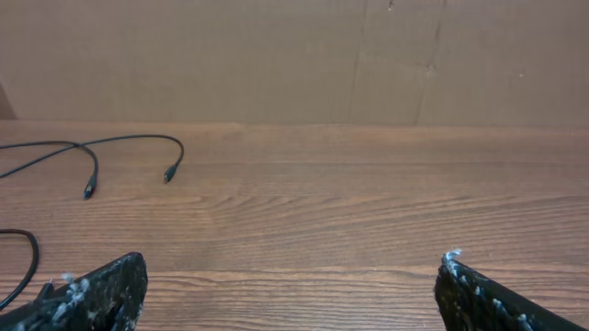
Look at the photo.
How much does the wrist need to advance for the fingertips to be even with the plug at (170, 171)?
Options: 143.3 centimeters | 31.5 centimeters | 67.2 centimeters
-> 31.5 centimeters
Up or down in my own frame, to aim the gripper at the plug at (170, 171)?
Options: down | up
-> down
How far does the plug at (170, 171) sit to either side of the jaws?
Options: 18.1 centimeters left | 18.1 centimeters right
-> 18.1 centimeters left
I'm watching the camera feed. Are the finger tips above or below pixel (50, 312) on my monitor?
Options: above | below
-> above
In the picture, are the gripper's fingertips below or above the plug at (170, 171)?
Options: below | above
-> below
